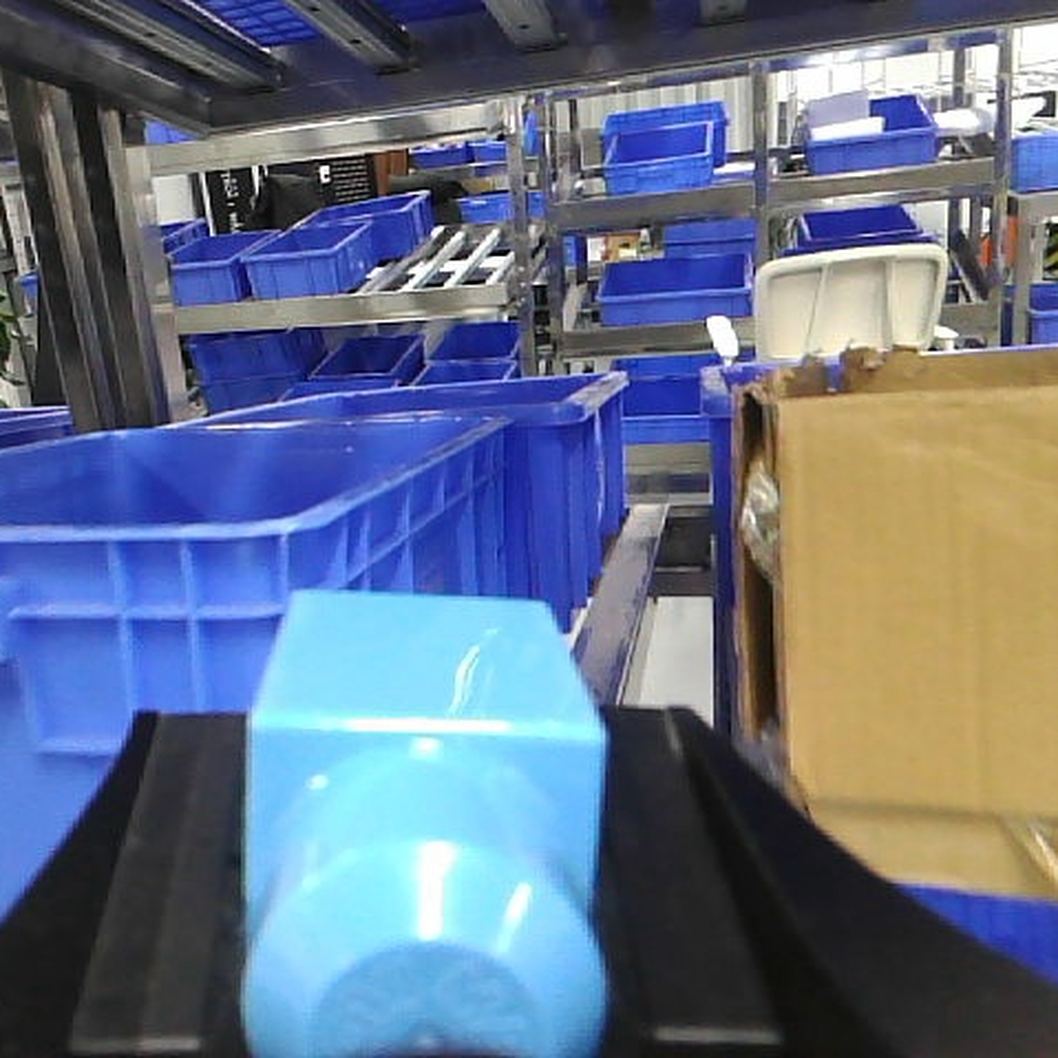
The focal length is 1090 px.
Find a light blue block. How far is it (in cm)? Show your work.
Position in the image: (425, 754)
Edge pixels: (248, 824), (597, 824)
Span in pixels = 597 - 248 = 349 px
Physical span ≈ 3.0 cm
Distance from the camera = focal length · physical span / span in pixels = 1090 · 3.0 / 349 = 9.4 cm
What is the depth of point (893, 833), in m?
0.44
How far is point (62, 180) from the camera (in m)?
1.07
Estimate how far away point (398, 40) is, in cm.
106.2
